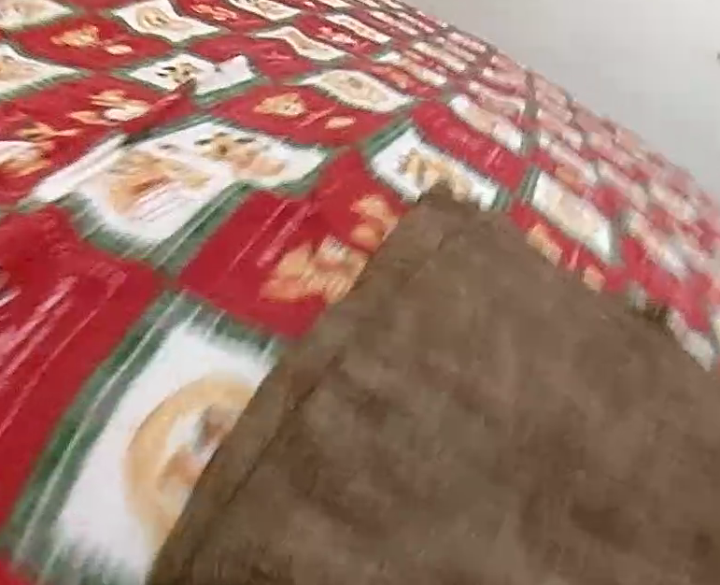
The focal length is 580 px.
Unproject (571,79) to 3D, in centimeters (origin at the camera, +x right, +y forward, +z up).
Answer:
(74.1, 199.6, 85.5)

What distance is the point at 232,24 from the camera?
49.8 centimetres

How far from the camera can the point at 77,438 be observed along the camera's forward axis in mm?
126

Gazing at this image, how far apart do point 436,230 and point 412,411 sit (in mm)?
110

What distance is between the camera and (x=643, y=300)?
0.368 m

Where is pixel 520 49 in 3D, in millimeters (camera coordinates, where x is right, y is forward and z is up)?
(538, 1981, 947)

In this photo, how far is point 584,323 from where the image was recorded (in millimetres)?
254

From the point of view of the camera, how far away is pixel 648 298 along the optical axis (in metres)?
0.378

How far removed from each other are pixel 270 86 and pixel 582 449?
318mm

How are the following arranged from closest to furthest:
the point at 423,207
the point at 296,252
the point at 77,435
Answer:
the point at 77,435 < the point at 296,252 < the point at 423,207

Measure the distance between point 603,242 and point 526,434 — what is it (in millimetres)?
296

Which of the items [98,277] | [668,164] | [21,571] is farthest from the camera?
[668,164]

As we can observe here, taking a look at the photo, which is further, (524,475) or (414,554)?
(524,475)

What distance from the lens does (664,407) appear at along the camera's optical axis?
0.230 metres

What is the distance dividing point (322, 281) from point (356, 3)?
77.2 cm

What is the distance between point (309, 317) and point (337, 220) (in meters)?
0.073

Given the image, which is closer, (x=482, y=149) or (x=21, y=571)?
(x=21, y=571)

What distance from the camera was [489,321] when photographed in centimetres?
20.7

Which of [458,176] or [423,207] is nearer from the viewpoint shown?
[423,207]

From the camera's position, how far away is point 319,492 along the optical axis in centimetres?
13.7

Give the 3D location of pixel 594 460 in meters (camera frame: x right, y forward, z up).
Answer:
(0.082, 0.181, -0.057)

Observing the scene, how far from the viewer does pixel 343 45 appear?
0.575 m

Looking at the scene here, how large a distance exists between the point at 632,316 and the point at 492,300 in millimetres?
129
